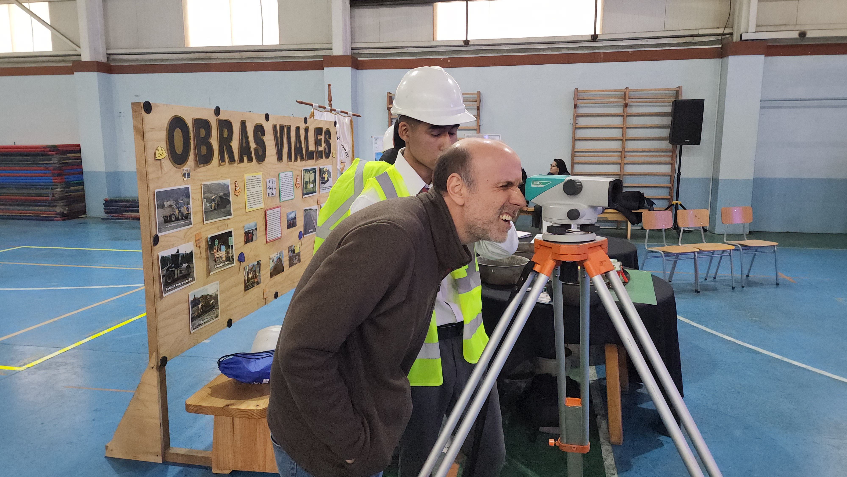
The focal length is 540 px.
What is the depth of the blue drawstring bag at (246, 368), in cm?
267.6
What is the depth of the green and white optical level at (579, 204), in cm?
158.8
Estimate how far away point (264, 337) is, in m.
2.977
